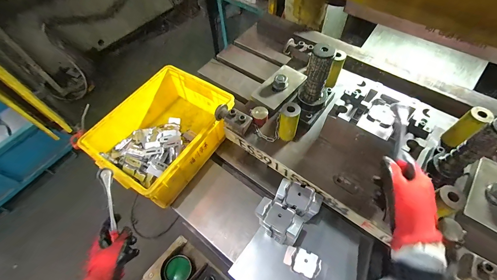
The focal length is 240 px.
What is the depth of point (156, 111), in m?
0.601
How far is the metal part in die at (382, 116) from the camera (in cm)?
48.3
